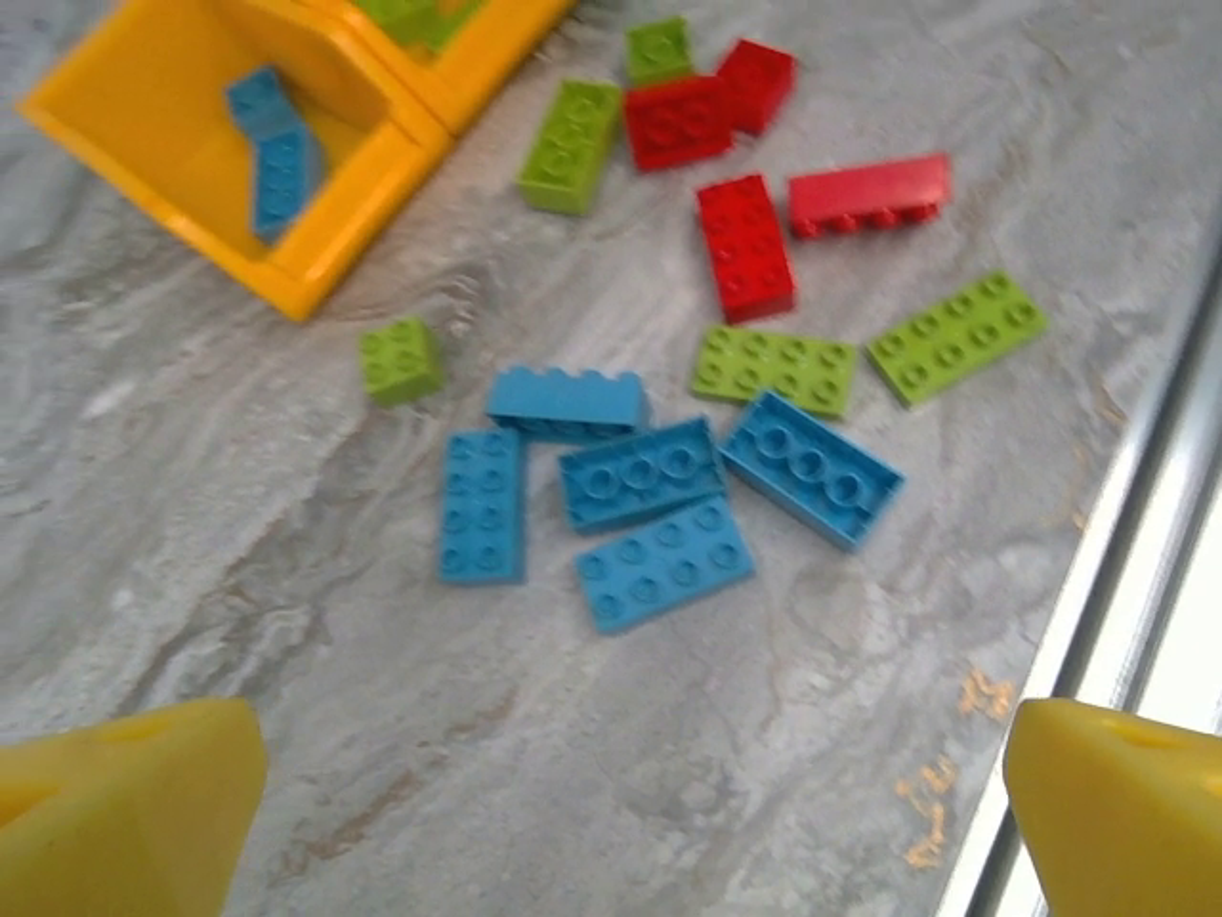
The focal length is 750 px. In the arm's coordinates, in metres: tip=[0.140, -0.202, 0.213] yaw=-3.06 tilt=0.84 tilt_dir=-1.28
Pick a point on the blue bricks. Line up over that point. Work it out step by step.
Blue bricks: at (640, 497)
Going straight down, the gripper lands at: (755, 750)
Offset right in the picture ≈ -0.037 m
Offset up in the picture ≈ 0.095 m
Picture right, in the arm's axes = (cos(yaw), sin(yaw)) = (cos(-3.06), sin(-3.06)) = (-0.997, -0.082)
Picture up, in the arm's axes = (-sin(yaw), cos(yaw)) = (0.082, -0.997)
Move = offset right · picture right + offset up · picture up = -0.037 · (-0.997, -0.082) + 0.095 · (0.082, -0.997) = (0.045, -0.092) m
Target = tip + move = (0.140, -0.202) + (0.045, -0.092) = (0.185, -0.294) m
Length of the move = √(0.045² + (-0.092)²) = 0.102 m
Lined up before the move (within 0.02 m)? 0.102 ≥ 0.02, so no
